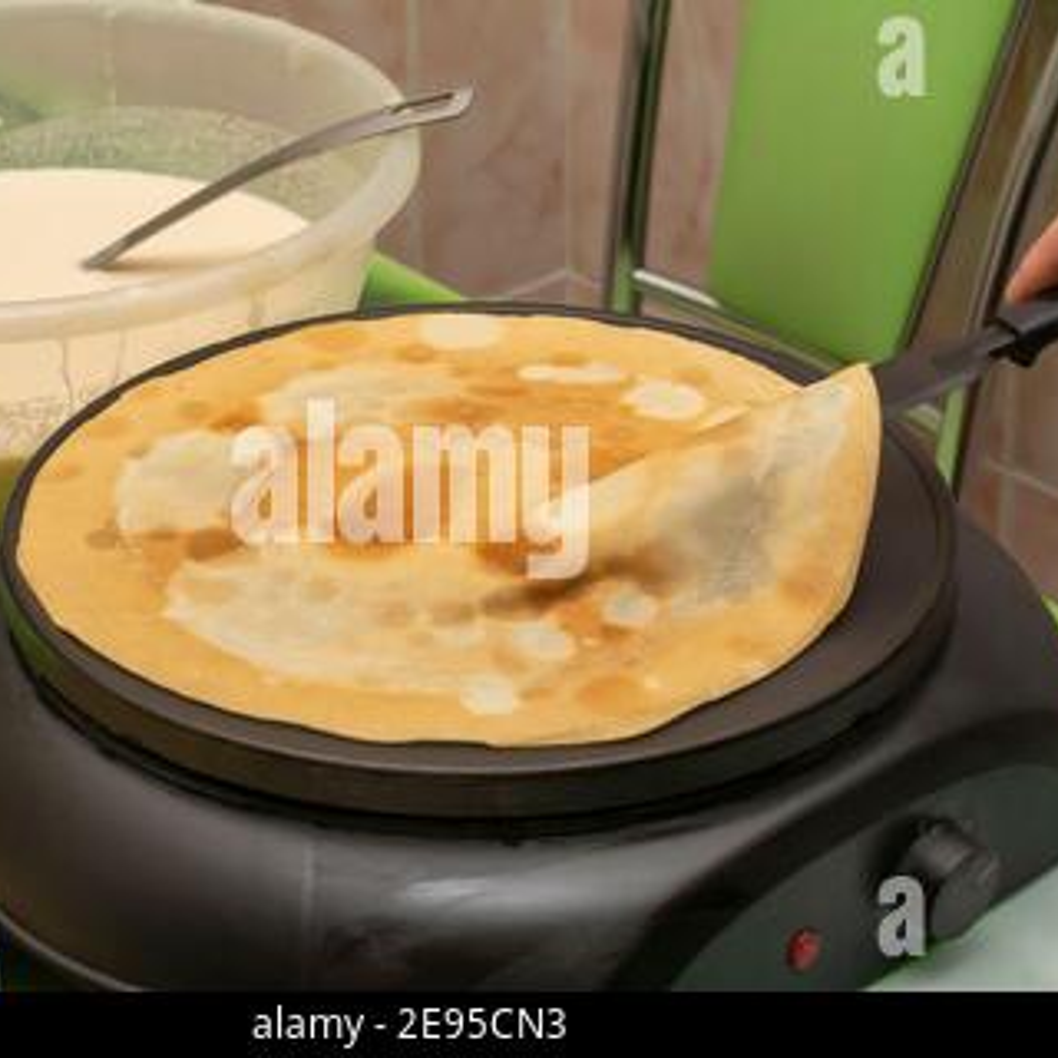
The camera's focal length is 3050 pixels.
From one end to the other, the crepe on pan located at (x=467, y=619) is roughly 26.8 cm.
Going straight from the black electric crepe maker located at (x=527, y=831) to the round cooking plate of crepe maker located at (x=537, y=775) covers 2.1 cm.
